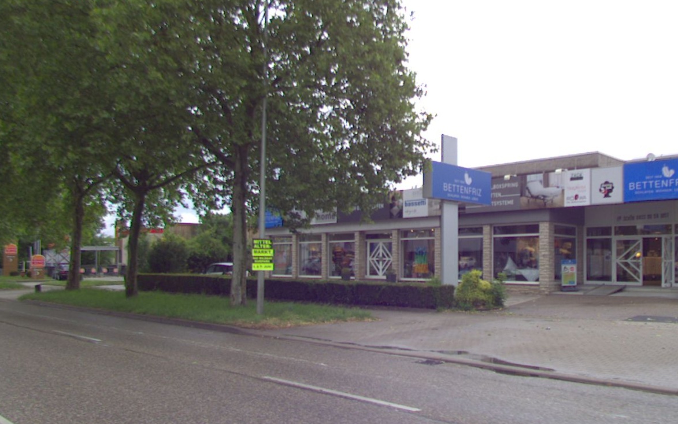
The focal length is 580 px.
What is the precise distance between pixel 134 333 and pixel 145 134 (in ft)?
21.3

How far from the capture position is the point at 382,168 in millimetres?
20044

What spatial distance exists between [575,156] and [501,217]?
13404 mm

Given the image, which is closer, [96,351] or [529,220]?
[96,351]

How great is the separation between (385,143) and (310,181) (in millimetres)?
2690

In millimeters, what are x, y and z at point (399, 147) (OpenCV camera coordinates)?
(1847, -1869, 17289)

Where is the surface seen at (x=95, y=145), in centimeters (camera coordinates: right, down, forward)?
(-613, -162, 1581)

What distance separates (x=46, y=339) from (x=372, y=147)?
406 inches

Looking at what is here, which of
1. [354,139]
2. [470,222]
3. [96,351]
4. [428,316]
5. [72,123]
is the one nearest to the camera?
[96,351]

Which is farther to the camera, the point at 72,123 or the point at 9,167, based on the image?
the point at 9,167

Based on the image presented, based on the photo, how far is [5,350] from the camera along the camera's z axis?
1144 cm

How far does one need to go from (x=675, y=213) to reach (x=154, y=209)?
2713 centimetres

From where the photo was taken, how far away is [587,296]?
22.6 meters

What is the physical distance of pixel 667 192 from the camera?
20.1 meters

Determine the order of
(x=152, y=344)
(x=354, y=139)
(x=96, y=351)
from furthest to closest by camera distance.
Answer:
(x=354, y=139) → (x=152, y=344) → (x=96, y=351)

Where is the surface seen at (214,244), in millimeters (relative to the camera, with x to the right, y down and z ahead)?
(-9800, 2639, 48036)

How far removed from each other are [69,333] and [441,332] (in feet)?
30.4

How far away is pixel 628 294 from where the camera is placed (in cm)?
2296

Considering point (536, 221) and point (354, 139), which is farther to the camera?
point (536, 221)

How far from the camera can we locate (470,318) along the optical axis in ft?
53.8

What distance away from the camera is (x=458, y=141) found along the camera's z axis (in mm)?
20103

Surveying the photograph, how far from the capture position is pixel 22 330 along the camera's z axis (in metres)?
15.9

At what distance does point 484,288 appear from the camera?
18641 mm
